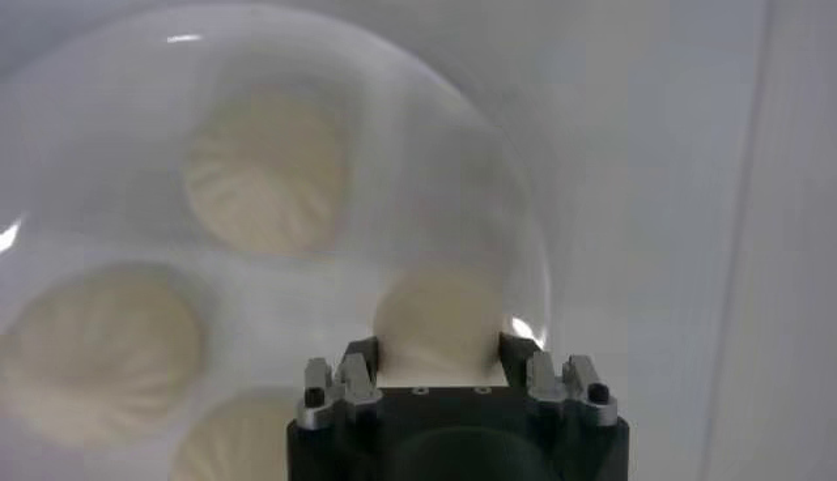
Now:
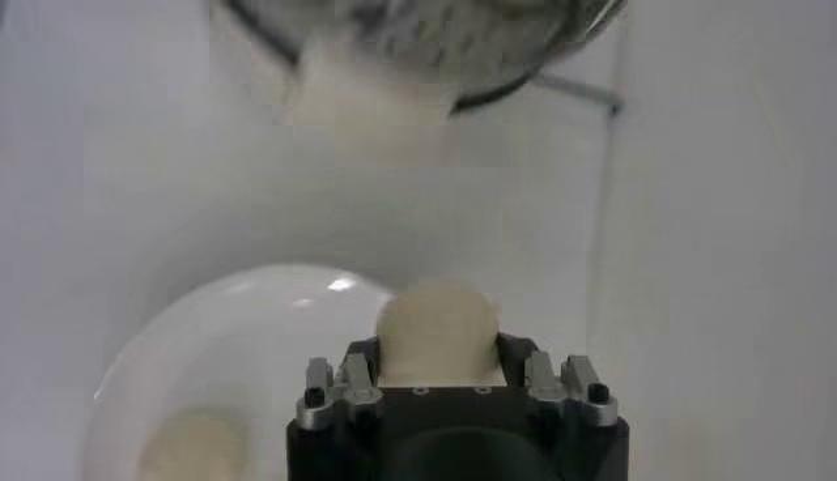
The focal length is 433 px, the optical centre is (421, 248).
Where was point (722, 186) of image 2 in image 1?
out of view
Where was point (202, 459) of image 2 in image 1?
[127, 347]
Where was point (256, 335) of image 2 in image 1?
[205, 143]
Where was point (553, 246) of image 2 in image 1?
[692, 36]
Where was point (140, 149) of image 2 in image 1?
out of view
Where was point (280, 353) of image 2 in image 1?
[248, 178]
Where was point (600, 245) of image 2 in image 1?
[765, 40]
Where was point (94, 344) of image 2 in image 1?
out of view
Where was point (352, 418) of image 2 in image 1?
on the gripper
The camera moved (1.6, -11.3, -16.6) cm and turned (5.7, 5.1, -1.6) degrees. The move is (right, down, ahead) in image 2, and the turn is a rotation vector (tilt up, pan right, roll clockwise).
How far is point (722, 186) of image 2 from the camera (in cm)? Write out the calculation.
In image 1: out of view, so can't triangulate
Depth by eye ≈ 41.1 cm
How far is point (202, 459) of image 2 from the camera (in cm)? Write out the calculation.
In image 1: (127, 347)
Lens distortion: small
Corrected for the turn = (127, 347) rotated by (-5.7, -5.1, 1.6) degrees = (53, 393)
Shift in x = 53 - 202 = -149 px
Pixels from centre = 53 - 421 = -368 px
Depth = (focal length * move right - pixels from centre * move ahead) / shift = (433 * 1.6 - (-368) * (-16.6)) / (-149) = (692.8 - 6108.8) / (-149) = -5416 / (-149) = 36.3 cm
